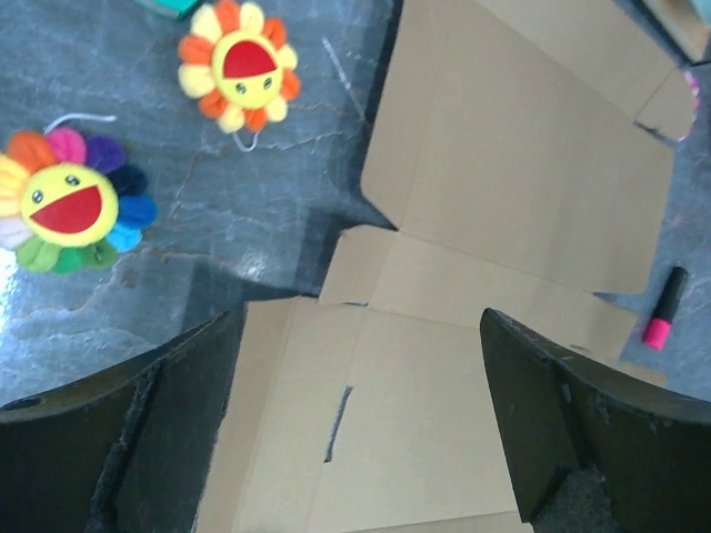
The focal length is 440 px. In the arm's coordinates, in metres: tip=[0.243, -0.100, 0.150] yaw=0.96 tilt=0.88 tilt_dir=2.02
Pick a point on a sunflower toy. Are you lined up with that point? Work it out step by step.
Sunflower toy: pixel (238, 58)
Spot straight below the gripper: (244, 271)
Gap right in the picture ~ -0.005 m
Gap up in the picture ~ 0.117 m
Picture right, in the arm's axes = (cos(yaw), sin(yaw)) = (cos(0.96), sin(0.96)) = (0.574, 0.819)
Picture up, in the arm's axes = (-sin(yaw), cos(yaw)) = (-0.819, 0.574)
Move = gap right * picture right + gap up * picture up = -0.005 * (0.574, 0.819) + 0.117 * (-0.819, 0.574) = (-0.099, 0.063) m
Target = tip + move = (0.243, -0.100) + (-0.099, 0.063) = (0.144, -0.037) m
Length of the move = sqrt((-0.099)**2 + 0.063**2) = 0.117 m
Lined up (within 0.02 m)? 0.117 >= 0.02, so no
